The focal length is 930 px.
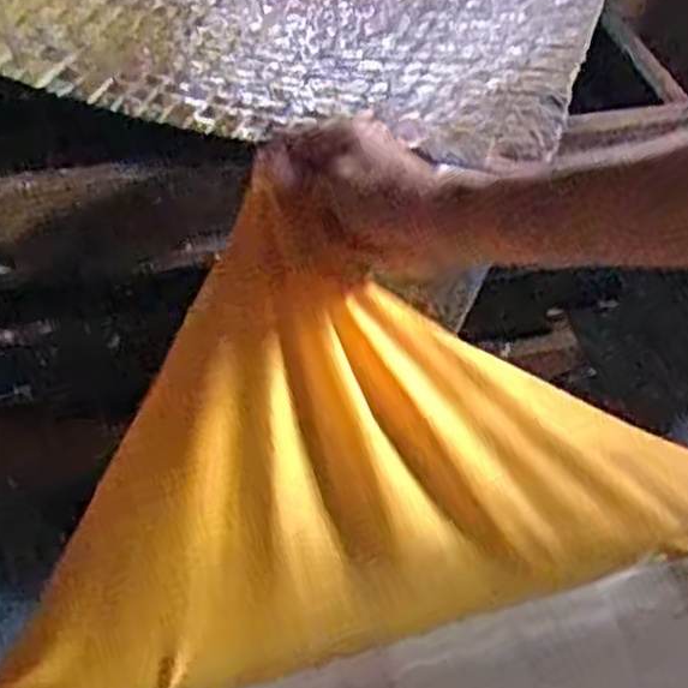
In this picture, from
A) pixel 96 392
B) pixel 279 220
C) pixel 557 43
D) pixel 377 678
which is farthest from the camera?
pixel 96 392

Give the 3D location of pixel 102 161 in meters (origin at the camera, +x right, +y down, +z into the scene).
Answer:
(-0.159, -0.120, 0.604)

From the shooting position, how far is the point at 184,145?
0.613 m

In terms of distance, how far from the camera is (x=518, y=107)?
59.0 centimetres

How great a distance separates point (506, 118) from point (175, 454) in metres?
0.290

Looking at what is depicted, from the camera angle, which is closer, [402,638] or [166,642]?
[166,642]

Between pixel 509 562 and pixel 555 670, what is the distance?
8.1 cm

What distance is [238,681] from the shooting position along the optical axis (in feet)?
1.774

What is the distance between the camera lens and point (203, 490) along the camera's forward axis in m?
0.526

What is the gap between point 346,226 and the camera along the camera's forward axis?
1.661 feet

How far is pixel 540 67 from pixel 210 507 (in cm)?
36.1

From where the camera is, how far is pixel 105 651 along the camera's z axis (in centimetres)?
51.1

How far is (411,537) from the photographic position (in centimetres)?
55.0

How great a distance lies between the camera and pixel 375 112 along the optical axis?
0.603 m

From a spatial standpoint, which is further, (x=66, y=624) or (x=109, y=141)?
(x=109, y=141)

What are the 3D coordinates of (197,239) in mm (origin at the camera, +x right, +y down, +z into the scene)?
(-101, -72, 634)

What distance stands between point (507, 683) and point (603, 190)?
0.306 metres

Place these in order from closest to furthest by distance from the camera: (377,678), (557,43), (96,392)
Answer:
(377,678) → (557,43) → (96,392)

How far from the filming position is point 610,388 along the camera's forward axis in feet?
4.884

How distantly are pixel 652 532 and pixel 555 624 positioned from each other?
85mm

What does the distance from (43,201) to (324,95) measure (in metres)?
0.201

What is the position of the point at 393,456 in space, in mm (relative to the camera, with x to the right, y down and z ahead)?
(29, 65, 546)

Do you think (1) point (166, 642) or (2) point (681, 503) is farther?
(2) point (681, 503)
